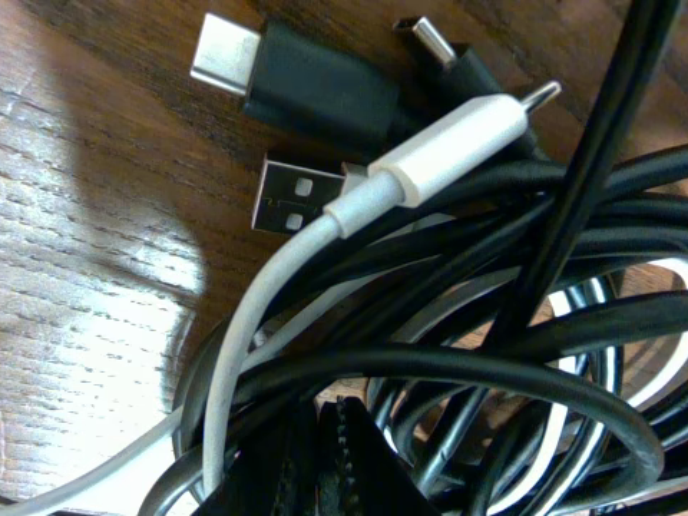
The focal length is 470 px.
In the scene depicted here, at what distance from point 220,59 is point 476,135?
3.6cm

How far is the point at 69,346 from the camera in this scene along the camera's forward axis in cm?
8.3

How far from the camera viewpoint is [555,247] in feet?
0.228

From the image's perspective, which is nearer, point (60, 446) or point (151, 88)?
point (151, 88)

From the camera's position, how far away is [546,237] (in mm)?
70

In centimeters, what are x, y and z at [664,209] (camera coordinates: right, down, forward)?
(5.0, -0.8, 7.5)

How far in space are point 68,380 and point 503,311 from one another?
0.269 feet

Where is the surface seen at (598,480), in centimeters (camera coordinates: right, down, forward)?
(6.3, 5.6, 11.9)

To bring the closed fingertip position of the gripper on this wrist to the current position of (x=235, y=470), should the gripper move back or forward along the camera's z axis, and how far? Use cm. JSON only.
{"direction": "back", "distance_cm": 3.2}

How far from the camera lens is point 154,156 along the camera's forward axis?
0.223 feet

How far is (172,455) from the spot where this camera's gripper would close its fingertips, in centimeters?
3.4

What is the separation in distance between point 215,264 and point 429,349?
0.039 metres

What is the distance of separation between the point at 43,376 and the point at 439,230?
0.079 m

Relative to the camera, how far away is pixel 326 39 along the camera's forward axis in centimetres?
6.4

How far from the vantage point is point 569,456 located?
0.362 ft

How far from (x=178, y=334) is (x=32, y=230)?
0.031m

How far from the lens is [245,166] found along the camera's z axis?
0.236 feet

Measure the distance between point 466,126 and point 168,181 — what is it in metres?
0.044

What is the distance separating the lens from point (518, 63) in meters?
0.072

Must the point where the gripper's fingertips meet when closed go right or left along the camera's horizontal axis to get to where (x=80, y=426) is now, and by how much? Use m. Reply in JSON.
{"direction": "left", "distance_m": 0.050}

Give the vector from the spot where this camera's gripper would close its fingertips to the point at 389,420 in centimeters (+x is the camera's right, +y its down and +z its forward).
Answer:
(1.6, -0.1, 0.1)

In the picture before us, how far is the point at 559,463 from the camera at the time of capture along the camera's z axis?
0.112 metres

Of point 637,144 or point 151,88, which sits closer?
point 151,88

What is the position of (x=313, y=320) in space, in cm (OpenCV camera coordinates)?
(-0.5, 1.1, 8.1)
